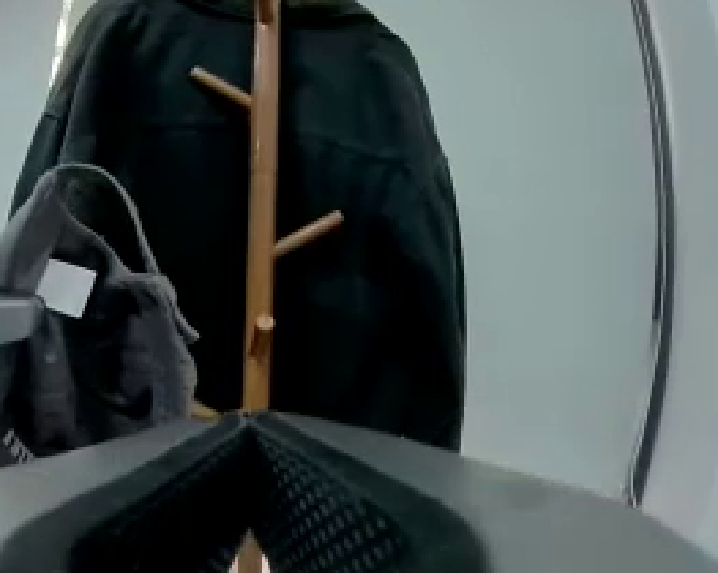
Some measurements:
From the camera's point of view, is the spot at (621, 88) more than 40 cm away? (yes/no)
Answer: Yes
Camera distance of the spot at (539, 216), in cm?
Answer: 88.8 cm
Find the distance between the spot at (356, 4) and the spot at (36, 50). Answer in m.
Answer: 1.600 m
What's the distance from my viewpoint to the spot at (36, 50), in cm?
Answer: 118.7 cm
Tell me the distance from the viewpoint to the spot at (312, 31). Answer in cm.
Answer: 48.0 cm
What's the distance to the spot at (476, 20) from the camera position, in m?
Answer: 0.867 m
